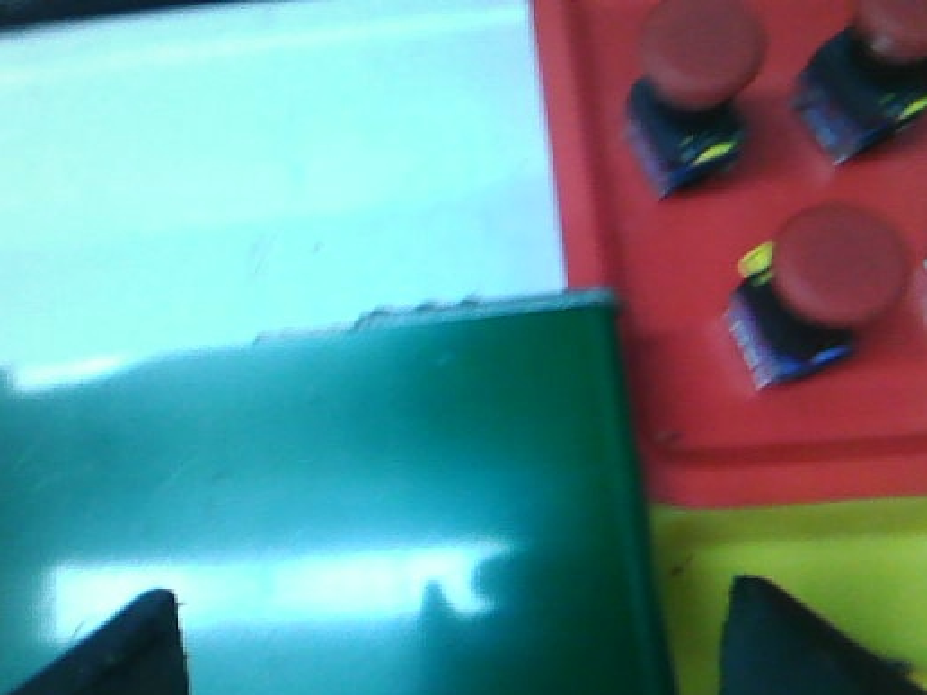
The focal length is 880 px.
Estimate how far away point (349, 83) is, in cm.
36.2
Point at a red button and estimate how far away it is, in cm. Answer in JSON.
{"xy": [705, 45], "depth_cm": 26.9}
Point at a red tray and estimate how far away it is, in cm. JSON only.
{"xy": [926, 413], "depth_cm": 31.2}
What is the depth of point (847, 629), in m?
0.299
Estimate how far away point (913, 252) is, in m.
0.326
